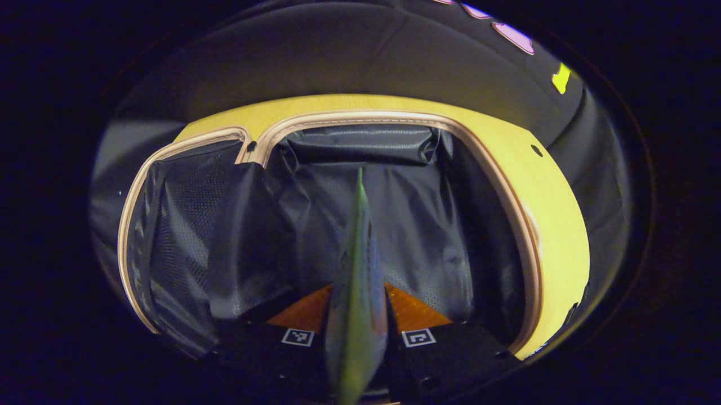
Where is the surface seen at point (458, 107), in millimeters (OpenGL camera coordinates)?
(242, 276, -333)

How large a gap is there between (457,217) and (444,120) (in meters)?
0.14

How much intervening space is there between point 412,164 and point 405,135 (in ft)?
0.15

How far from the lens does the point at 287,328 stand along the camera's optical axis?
0.06 m

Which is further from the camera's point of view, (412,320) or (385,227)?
(385,227)

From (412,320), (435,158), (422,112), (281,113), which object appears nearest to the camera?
(412,320)

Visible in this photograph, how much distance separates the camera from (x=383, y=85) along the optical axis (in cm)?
27.3

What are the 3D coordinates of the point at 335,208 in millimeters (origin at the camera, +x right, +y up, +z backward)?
(-27, -3, -198)

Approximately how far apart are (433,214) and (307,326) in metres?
0.19

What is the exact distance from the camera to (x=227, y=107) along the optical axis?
25.2 cm

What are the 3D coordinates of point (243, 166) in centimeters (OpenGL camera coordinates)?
(-10.1, 3.9, -12.9)

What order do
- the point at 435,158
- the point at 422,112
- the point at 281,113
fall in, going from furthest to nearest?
the point at 281,113 → the point at 435,158 → the point at 422,112

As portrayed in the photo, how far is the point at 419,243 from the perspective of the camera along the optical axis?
0.19m

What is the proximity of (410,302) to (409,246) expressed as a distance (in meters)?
0.09

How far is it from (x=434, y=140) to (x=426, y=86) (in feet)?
0.65

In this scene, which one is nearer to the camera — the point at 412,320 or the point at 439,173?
the point at 412,320

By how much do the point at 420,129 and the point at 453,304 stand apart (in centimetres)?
24.2

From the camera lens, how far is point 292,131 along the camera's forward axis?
0.566ft

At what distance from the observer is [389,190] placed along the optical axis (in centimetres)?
21.5

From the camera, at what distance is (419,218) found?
0.20 metres

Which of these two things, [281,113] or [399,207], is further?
[281,113]

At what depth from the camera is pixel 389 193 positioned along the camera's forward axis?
0.699 feet

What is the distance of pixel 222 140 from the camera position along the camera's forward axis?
0.522 feet
